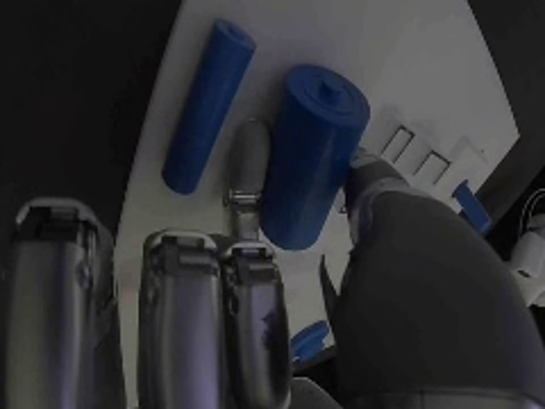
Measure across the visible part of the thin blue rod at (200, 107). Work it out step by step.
Real span ≈ 1.3 cm
Edge pixels: (185, 101), (226, 117)
Apparent span = √((226 − 185)² + (117 − 101)²) = 44 px
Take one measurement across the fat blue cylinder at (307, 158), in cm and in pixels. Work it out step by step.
Real span ≈ 2.9 cm
Edge pixels: (270, 148), (349, 171)
Apparent span = √((349 − 270)² + (171 − 148)²) = 82 px
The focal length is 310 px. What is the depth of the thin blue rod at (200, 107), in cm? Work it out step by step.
Depth = focal length × real span ÷ apparent span = 310 × 1.3 ÷ 44 = 9.2 cm
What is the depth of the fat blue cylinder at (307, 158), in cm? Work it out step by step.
Depth = focal length × real span ÷ apparent span = 310 × 2.9 ÷ 82 = 11.0 cm
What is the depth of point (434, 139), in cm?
20.2
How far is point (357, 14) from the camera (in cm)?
11.1
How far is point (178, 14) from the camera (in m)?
0.083
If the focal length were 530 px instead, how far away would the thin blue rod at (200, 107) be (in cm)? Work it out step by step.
Depth = focal length × real span ÷ apparent span = 530 × 1.3 ÷ 44 = 15.7 cm
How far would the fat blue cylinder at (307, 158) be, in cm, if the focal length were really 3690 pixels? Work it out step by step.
Depth = focal length × real span ÷ apparent span = 3690 × 2.9 ÷ 82 = 130.5 cm
